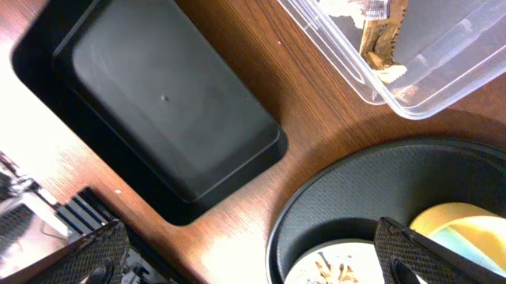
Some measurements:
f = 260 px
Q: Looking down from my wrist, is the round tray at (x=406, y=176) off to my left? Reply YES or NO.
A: NO
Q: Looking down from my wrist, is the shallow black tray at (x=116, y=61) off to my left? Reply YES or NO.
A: YES
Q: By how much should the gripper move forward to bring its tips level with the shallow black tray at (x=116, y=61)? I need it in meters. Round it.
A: approximately 0.24 m
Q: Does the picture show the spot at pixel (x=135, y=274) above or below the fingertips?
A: below
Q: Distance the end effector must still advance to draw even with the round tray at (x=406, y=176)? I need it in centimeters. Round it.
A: approximately 19 cm
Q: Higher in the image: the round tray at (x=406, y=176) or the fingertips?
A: the round tray at (x=406, y=176)
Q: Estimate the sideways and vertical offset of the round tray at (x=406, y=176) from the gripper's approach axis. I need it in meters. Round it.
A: right: 0.19 m and down: 0.10 m
